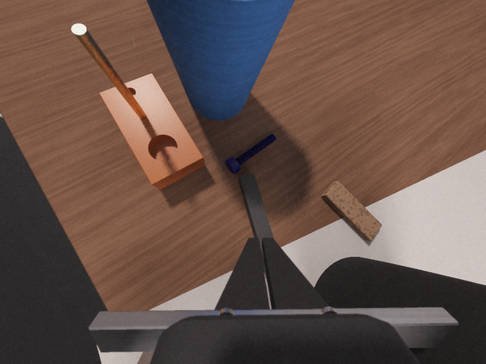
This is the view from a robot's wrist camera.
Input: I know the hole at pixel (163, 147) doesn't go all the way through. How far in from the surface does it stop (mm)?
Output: 9 mm
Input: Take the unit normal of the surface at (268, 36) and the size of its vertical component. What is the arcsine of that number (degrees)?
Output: 8°
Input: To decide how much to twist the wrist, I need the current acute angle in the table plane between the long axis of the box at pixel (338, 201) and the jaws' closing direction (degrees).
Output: 45°
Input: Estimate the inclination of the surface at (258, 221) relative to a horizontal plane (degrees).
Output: 0°
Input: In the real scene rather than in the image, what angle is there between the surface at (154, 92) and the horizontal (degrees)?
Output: 0°
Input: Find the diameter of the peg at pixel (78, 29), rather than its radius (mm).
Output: 6 mm
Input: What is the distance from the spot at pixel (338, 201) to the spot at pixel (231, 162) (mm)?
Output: 111 mm
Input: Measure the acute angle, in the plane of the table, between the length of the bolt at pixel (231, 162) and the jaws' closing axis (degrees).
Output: 38°
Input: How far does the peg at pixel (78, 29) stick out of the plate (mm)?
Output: 69 mm
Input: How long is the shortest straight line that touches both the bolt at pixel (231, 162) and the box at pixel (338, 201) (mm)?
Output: 72 mm
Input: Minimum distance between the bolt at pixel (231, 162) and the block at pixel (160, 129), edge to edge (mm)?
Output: 18 mm
